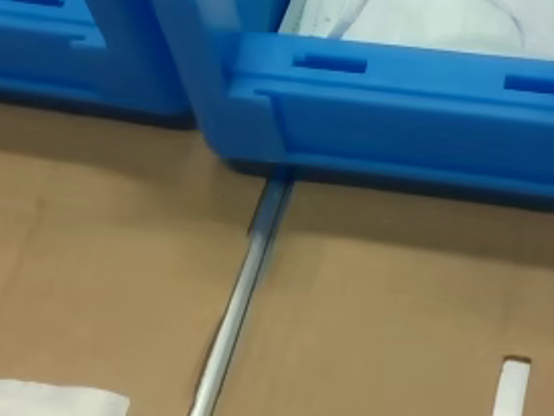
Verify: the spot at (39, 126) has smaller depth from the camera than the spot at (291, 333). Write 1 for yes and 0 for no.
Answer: 0
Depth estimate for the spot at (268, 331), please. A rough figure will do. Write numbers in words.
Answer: Thirty-eight centimetres.
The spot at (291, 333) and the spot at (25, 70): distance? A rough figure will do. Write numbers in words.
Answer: Thirteen centimetres.
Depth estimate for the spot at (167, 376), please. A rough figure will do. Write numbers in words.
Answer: Thirty-seven centimetres.
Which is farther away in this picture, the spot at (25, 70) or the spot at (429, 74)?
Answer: The spot at (25, 70).
